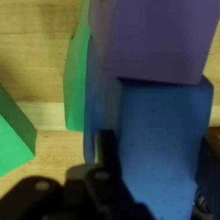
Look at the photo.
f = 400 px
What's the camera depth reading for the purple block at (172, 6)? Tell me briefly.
About 132 mm from the camera.
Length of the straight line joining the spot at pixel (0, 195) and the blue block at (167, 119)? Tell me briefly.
249 mm
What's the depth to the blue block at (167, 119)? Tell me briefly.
Roughly 152 mm from the viewpoint.
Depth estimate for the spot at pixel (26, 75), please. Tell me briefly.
302 mm.
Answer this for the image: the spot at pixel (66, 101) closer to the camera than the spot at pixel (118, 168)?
No
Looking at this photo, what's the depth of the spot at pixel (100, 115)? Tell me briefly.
182 mm.
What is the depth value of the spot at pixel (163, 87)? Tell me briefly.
It's 147 mm away.
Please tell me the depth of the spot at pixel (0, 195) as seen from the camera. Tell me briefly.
356 mm from the camera.
